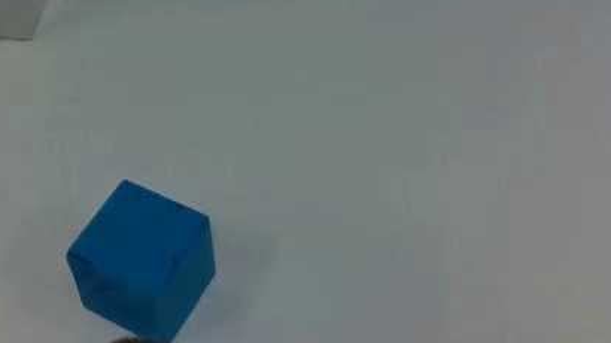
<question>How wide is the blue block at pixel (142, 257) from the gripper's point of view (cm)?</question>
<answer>6.6 cm</answer>
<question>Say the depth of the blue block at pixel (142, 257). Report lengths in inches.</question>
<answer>16.2 in</answer>
